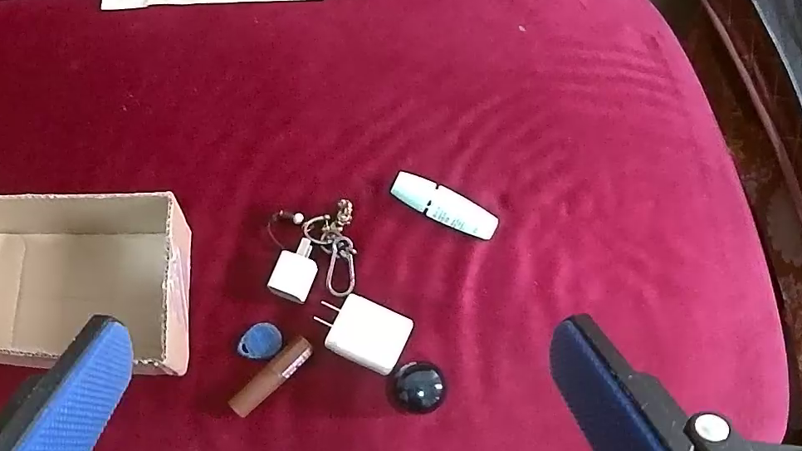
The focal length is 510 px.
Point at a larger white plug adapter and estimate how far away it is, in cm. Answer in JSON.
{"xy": [369, 331], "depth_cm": 34.3}
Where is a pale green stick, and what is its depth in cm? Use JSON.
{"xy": [443, 204], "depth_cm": 39.6}
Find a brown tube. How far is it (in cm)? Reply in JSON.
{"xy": [269, 377], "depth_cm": 33.6}
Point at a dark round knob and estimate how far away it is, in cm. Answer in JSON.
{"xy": [417, 387], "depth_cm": 31.6}
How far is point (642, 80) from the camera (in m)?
0.497
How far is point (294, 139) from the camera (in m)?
0.437
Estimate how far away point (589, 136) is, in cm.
45.8
